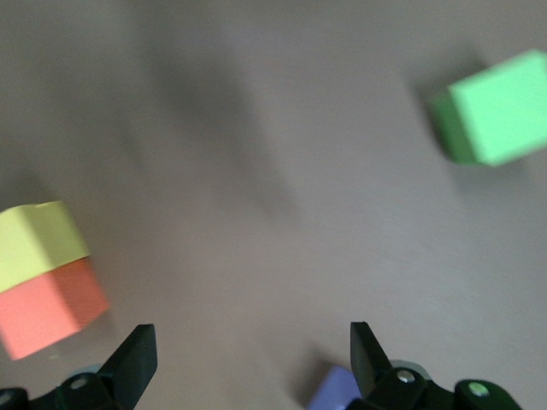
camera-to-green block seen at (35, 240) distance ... 28.4 cm
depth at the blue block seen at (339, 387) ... 29.5 cm
